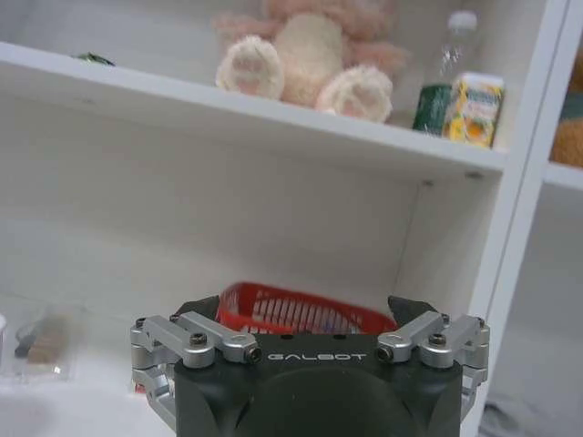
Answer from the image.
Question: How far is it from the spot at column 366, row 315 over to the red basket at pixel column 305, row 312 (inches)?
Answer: Approximately 3.8 inches.

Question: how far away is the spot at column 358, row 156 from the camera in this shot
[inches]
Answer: Roughly 16.7 inches.

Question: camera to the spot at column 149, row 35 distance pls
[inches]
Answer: Close to 22.4 inches.

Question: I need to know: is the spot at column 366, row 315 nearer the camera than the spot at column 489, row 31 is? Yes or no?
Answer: no

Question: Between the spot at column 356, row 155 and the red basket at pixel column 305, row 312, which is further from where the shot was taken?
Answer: The red basket at pixel column 305, row 312 sits farther back.

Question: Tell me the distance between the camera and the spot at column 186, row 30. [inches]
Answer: I'd say 22.3 inches.

